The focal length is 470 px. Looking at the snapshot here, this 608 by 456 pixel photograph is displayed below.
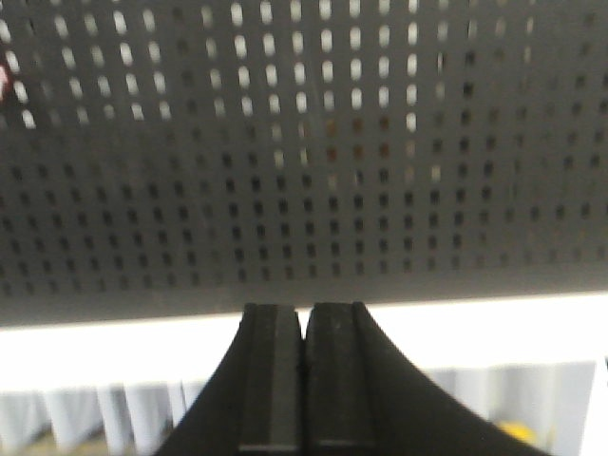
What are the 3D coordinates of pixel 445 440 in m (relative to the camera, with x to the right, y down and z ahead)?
(0.019, 0.030, 0.062)

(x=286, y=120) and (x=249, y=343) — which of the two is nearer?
(x=249, y=343)

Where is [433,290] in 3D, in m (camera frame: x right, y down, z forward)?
(0.091, 0.054, 0.328)

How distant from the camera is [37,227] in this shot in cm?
30.8

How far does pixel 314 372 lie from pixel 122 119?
0.242 meters

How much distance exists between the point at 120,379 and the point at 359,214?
0.195 meters

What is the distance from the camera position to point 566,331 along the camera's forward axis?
0.312 meters

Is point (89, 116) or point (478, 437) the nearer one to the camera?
point (478, 437)

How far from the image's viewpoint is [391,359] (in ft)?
0.288

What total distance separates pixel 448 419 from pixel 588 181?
0.928 ft

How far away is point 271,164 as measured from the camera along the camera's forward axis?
29.4 cm

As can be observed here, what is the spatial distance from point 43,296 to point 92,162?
0.109m

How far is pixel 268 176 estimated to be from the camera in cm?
29.7

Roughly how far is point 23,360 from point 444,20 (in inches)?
13.56

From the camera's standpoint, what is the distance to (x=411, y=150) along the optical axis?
28.9 cm

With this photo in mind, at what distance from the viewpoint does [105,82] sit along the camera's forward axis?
273 mm

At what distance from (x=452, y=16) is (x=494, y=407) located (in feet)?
4.224

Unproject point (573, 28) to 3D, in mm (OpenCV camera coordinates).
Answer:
(151, -103, 263)

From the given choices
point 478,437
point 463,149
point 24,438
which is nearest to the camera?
point 478,437

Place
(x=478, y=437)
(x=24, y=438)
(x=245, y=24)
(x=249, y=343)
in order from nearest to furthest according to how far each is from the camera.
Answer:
(x=478, y=437), (x=249, y=343), (x=245, y=24), (x=24, y=438)

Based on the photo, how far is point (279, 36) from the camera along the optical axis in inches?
10.45

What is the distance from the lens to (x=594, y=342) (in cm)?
30.8

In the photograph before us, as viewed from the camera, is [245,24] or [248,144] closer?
[245,24]
